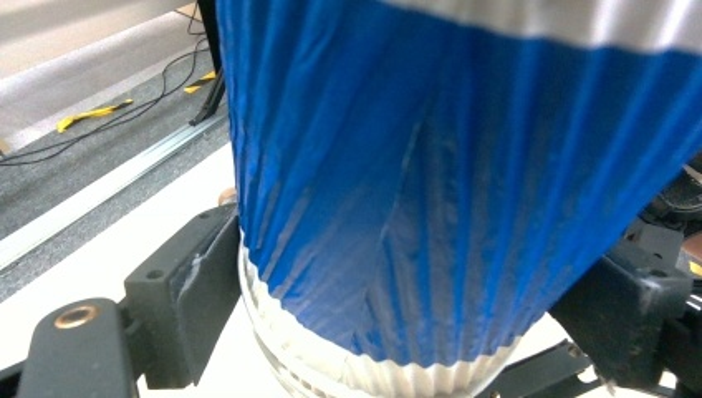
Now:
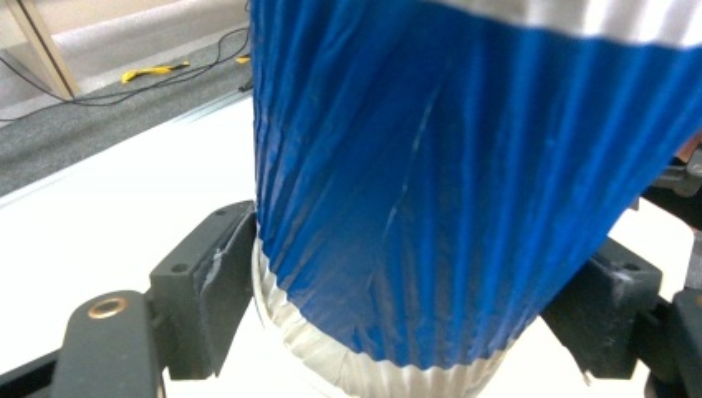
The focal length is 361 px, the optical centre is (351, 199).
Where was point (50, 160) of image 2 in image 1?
out of view
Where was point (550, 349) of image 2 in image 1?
out of view
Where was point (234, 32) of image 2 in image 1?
[179, 58]
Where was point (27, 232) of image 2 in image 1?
out of view
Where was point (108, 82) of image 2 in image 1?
[43, 132]
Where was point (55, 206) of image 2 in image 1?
out of view
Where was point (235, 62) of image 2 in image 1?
[184, 92]
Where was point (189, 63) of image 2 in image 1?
[133, 100]
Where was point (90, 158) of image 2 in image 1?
[28, 224]
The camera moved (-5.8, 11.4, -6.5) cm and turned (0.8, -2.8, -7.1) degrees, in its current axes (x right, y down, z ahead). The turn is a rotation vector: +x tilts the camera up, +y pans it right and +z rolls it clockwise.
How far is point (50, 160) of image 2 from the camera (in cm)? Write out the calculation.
Same point in image 1: out of view, so can't triangulate
Depth ≈ 120.4 cm
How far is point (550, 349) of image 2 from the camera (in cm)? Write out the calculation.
Same point in image 1: out of view, so can't triangulate
Depth ≈ 36.0 cm
